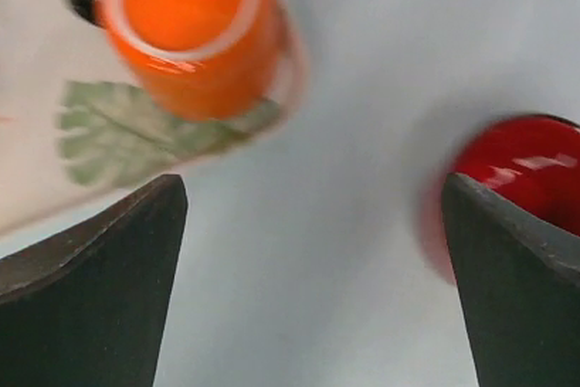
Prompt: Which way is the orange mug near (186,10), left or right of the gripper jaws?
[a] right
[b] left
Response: b

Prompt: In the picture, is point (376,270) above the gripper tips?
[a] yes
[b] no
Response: b

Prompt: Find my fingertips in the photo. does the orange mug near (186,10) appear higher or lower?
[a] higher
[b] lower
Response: a

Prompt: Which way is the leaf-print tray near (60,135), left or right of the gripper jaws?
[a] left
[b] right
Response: a

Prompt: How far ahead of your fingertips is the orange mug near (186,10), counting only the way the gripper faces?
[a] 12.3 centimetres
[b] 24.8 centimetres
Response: a

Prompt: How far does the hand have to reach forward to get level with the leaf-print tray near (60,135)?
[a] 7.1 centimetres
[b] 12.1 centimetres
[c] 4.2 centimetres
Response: b

